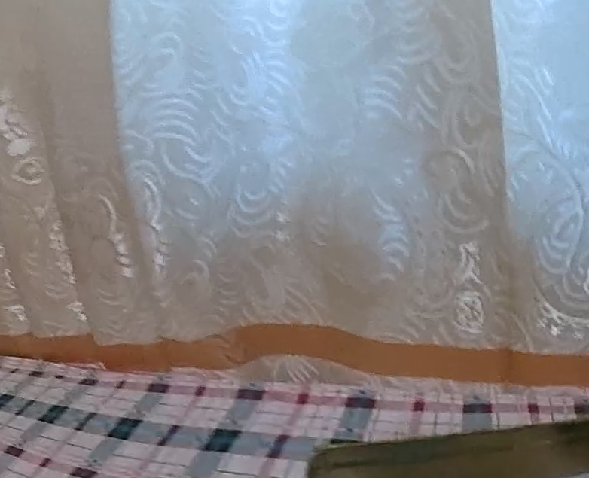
(1) Estimate, in the real 3D scene, the distance from the gold-rimmed tray near (469,448) to the point at (168,245). [meters]
Solution: roughly 0.259 m
(2) closer to camera: the point at (168,245) or the gold-rimmed tray near (469,448)?
Solution: the gold-rimmed tray near (469,448)
(3) Does the point at (201,175) lie beyond 0.59 m of the camera?
Solution: no
(4) Please identify which of the point at (498,23) and the point at (90,337) is nearest the camera.
Solution: the point at (498,23)
